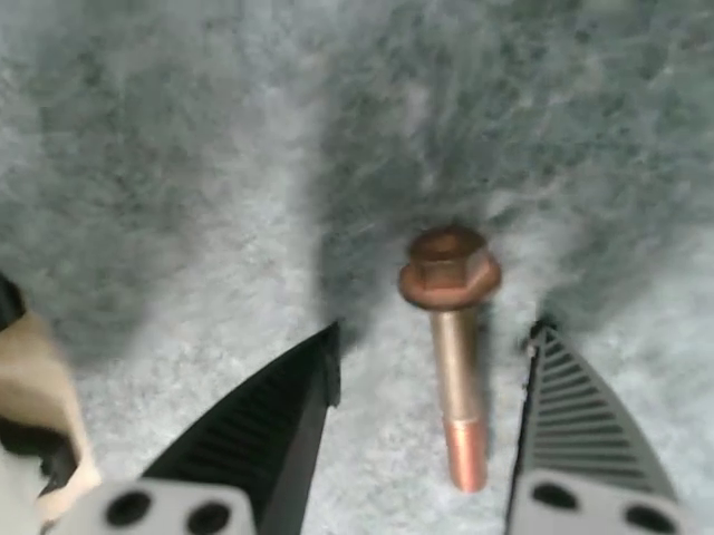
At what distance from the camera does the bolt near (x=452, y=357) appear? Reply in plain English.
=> The bolt near (x=452, y=357) is at a depth of 12.5 cm.
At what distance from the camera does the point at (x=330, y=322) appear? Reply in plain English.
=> The point at (x=330, y=322) is at a depth of 13.1 cm.
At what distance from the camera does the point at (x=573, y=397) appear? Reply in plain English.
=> The point at (x=573, y=397) is at a depth of 9.8 cm.
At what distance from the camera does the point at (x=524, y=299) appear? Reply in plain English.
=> The point at (x=524, y=299) is at a depth of 12.5 cm.
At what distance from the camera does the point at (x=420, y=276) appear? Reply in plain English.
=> The point at (x=420, y=276) is at a depth of 11.8 cm.
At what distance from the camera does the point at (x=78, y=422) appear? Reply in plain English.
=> The point at (x=78, y=422) is at a depth of 15.1 cm.
